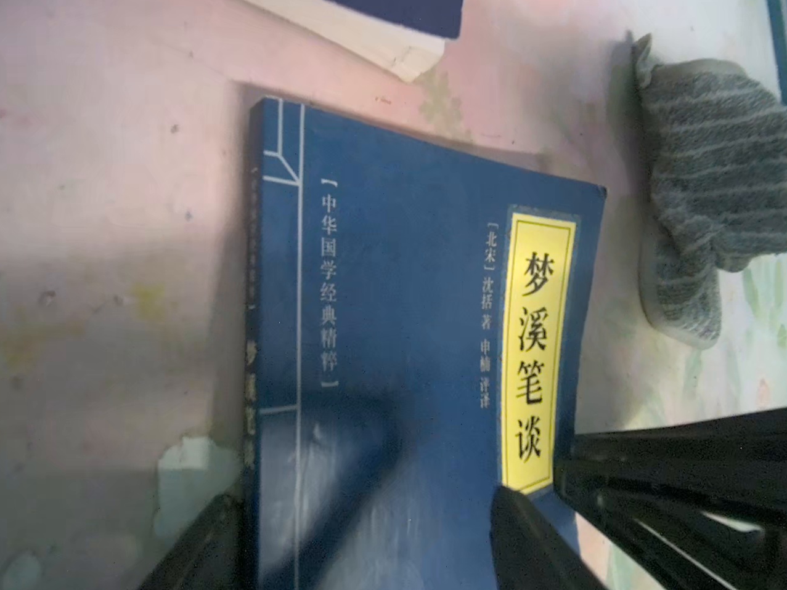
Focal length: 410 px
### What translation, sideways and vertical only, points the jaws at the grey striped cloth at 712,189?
Right by 17.1 centimeters / up by 2.6 centimeters.

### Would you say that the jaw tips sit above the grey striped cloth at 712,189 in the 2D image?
No.

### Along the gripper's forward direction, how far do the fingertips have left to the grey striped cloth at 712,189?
13.7 centimeters.

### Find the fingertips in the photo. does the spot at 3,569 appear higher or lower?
Lower.

